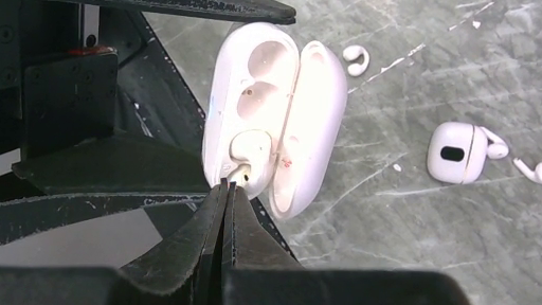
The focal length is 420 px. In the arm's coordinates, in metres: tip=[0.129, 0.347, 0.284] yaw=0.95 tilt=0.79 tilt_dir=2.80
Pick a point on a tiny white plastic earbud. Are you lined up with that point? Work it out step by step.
Tiny white plastic earbud: pixel (250, 146)
Spot straight below the gripper: (314, 127)
Error right in the image ~ 0.007 m (measured parallel to the ground, though from here the point appears left of the landing spot)
Error up in the image ~ 0.017 m (measured parallel to the ground, though from here the point appears below the landing spot)
Image right, in the arm's axes = (cos(yaw), sin(yaw)) = (cos(0.95), sin(0.95)) = (0.582, 0.813)
Image up, in the arm's axes = (-sin(yaw), cos(yaw)) = (-0.813, 0.582)
Move = error right * image right + error up * image up = 0.007 * (0.582, 0.813) + 0.017 * (-0.813, 0.582) = (-0.010, 0.016) m
Target = tip + move = (0.129, 0.347) + (-0.010, 0.016) = (0.119, 0.363) m
Distance to move = sqrt((-0.010)**2 + 0.016**2) = 0.019 m
Lined up (within 0.02 m)? 0.019 < 0.02, so yes
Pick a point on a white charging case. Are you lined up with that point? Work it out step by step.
White charging case: pixel (281, 91)
Spot straight below the gripper: (314, 127)
Error right in the image ~ 0.018 m (measured parallel to the ground, though from here the point appears left of the landing spot)
Error up in the image ~ 0.036 m
Image right, in the arm's axes = (cos(yaw), sin(yaw)) = (cos(0.95), sin(0.95)) = (0.582, 0.813)
Image up, in the arm's axes = (-sin(yaw), cos(yaw)) = (-0.813, 0.582)
Move = error right * image right + error up * image up = 0.018 * (0.582, 0.813) + 0.036 * (-0.813, 0.582) = (-0.019, 0.036) m
Target = tip + move = (0.129, 0.347) + (-0.019, 0.036) = (0.110, 0.383) m
Distance to move = sqrt((-0.019)**2 + 0.036**2) = 0.041 m
Lined up (within 0.02 m)? 0.041 >= 0.02, so no
